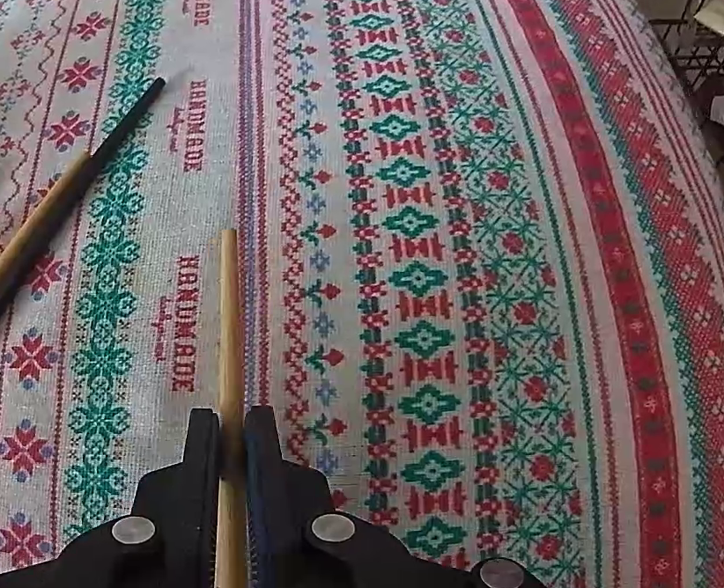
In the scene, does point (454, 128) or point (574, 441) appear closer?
point (574, 441)

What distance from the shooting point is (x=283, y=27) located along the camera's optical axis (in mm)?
190

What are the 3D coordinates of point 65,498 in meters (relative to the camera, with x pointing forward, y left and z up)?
(0.127, 0.080, -0.059)

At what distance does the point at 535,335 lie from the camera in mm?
153

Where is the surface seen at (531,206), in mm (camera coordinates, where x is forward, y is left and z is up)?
(168, -55, 27)

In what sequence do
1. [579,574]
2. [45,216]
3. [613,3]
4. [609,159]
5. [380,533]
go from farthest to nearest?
[613,3]
[609,159]
[45,216]
[579,574]
[380,533]

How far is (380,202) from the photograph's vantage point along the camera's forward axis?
165 mm

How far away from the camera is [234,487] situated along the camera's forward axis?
0.117 metres

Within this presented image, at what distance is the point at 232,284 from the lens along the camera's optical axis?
150 millimetres

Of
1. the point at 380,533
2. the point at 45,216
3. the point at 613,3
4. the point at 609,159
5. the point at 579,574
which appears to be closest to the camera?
the point at 380,533

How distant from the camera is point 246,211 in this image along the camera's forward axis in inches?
6.36

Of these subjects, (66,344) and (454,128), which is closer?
(66,344)

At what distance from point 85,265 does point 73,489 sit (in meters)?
0.069

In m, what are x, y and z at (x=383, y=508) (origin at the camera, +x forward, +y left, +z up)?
(0.134, -0.008, -0.055)

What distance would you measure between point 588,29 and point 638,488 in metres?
0.177

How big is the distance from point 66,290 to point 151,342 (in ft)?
0.110

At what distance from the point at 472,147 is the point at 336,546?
0.136 metres

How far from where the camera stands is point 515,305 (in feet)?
0.511

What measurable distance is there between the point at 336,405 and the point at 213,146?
9.2 cm

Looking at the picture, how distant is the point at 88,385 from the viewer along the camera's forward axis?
140mm

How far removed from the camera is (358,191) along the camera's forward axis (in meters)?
0.166

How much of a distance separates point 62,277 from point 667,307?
0.192 metres
